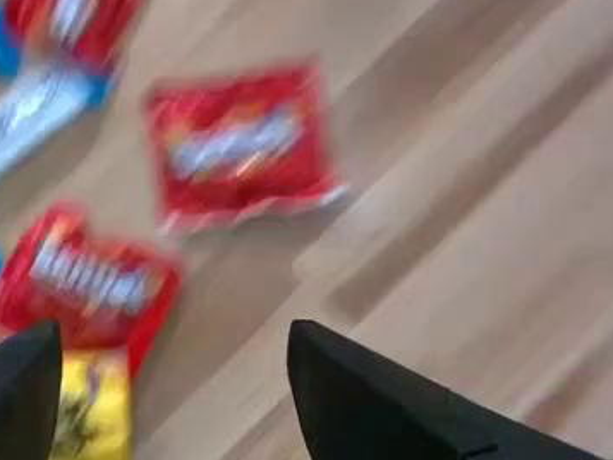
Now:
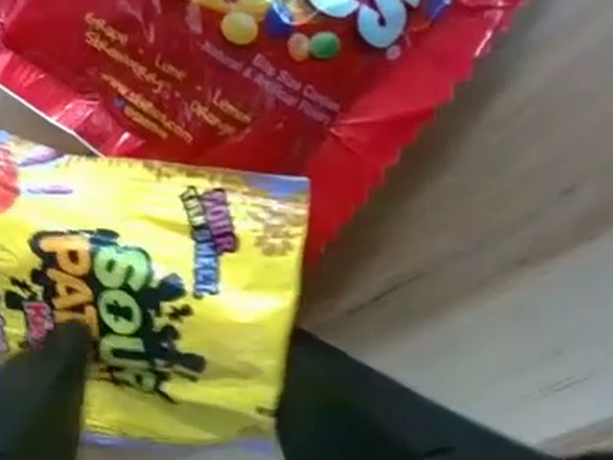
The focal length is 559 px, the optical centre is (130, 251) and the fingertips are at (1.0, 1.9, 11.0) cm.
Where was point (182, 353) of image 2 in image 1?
[82, 433]
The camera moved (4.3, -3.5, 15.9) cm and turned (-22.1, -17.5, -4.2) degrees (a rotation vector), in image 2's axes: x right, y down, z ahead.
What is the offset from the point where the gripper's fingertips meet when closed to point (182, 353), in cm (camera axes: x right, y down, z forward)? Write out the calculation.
Same point in image 1: (82, 433)
Lens distortion: small
With the camera's turn undone = (82, 433) rotated by (22.1, 17.5, 4.2) degrees = (250, 214)
Shift in y = 214 - 353 = -139 px
Pixels from centre = 214 - 251 = -37 px
Depth = (focal length * move down - pixels from centre * move ahead) / shift = (559 * (-3.5) - (-37) * 15.9) / (-139) = (-1956.5 - (-588.3)) / (-139) = -1368.2 / (-139) = 9.8 cm
Right of the camera = (x - centre x) * depth / focal length = (182 - 130) * 9.8 / 559 = 0.9 cm
Down from the camera = (y - centre y) * depth / focal length = (353 - 251) * 9.8 / 559 = 1.8 cm
Offset = (right, down, depth) - fingertips = (0.9, 1.8, 9.8) - (1.0, 1.9, 11.0) = (-0.1, -0.1, -1.2) cm
Would the fingertips close on that exact spot? yes
